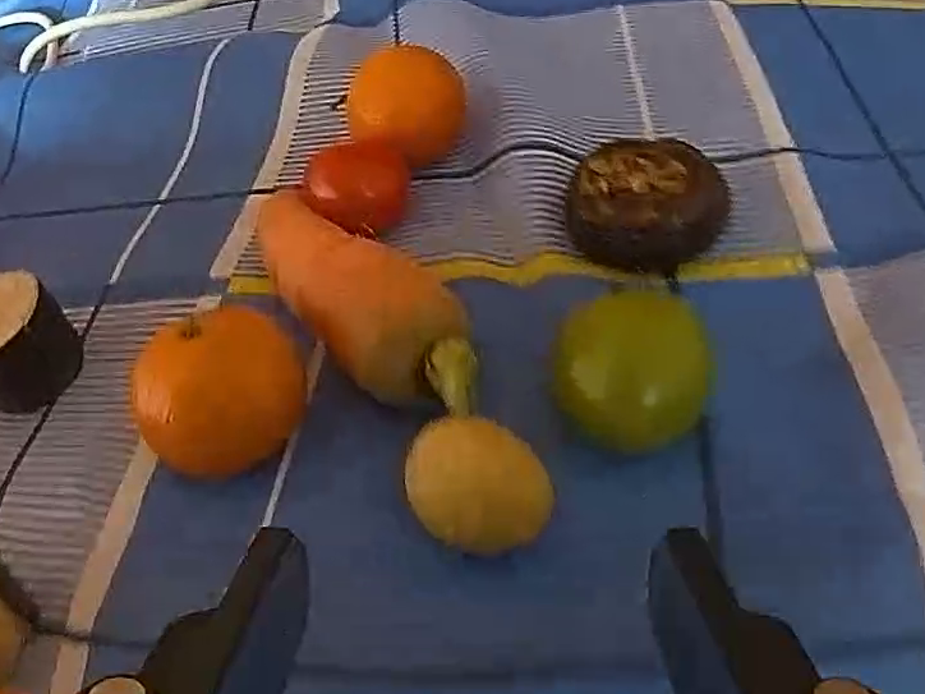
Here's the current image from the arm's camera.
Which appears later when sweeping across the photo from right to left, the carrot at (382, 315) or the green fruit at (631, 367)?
the carrot
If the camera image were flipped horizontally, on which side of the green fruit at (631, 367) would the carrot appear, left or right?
right
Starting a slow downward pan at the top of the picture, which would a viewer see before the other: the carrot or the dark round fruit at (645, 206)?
the dark round fruit
